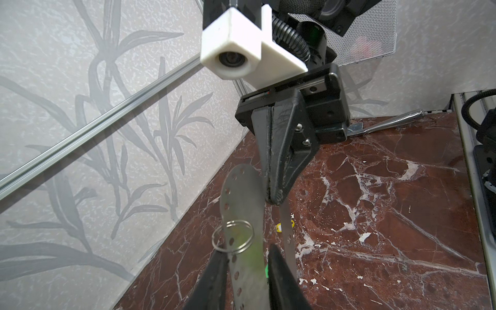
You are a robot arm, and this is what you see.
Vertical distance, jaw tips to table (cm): 32.1
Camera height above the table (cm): 40.8
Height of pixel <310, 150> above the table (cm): 29.3
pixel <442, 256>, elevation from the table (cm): 0.0
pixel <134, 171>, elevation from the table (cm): 22.0
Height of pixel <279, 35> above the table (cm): 38.7
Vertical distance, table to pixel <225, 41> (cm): 40.4
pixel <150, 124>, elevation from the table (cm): 29.7
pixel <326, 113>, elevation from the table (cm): 31.8
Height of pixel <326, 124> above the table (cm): 30.4
